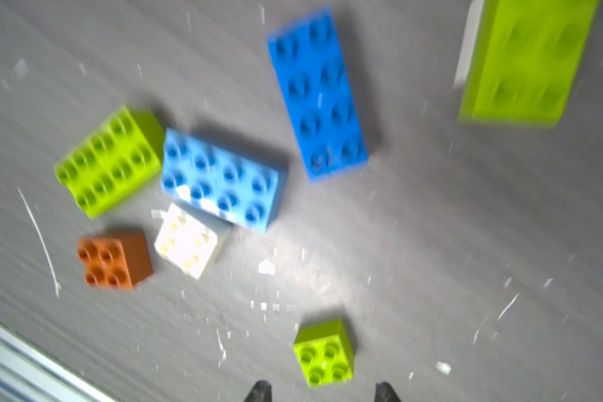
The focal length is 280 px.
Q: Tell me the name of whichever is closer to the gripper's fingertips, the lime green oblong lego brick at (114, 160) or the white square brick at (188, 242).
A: the white square brick
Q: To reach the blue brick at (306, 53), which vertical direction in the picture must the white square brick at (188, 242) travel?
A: up
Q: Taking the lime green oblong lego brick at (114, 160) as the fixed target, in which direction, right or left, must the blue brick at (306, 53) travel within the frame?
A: left
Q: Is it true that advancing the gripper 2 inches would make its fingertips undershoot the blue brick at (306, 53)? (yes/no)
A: yes
